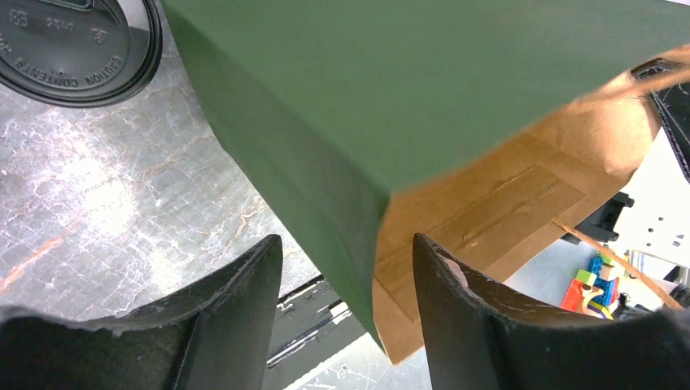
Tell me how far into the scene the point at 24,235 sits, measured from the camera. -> 28.3cm
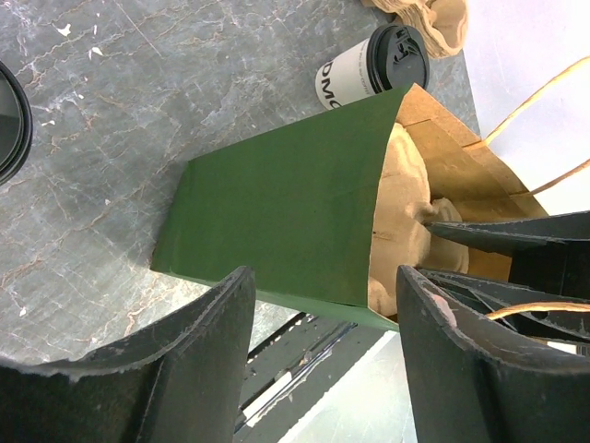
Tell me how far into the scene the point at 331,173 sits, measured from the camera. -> 21.6cm
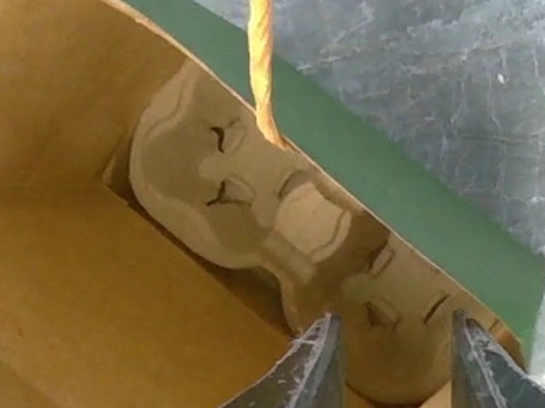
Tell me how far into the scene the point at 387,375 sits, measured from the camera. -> 36.8cm
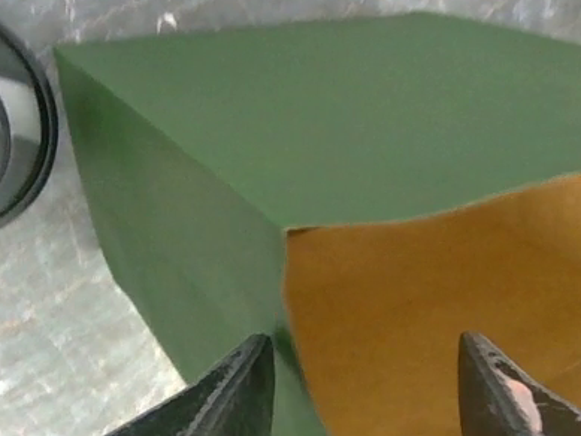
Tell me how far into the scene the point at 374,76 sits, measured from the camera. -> 25.6cm
